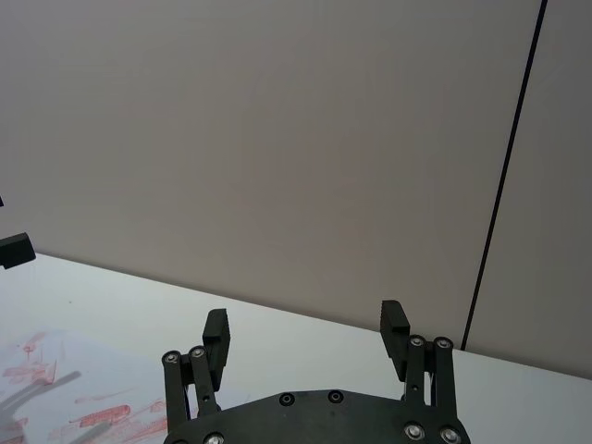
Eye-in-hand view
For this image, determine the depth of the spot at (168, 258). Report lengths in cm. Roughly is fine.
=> 55 cm
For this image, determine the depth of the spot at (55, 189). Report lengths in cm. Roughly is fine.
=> 58 cm
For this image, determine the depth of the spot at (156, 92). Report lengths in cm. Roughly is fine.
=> 48 cm
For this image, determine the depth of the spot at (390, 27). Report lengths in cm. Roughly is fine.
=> 38 cm
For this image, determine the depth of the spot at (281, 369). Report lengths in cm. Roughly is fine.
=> 40 cm
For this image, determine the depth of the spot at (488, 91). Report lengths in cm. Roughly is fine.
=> 38 cm
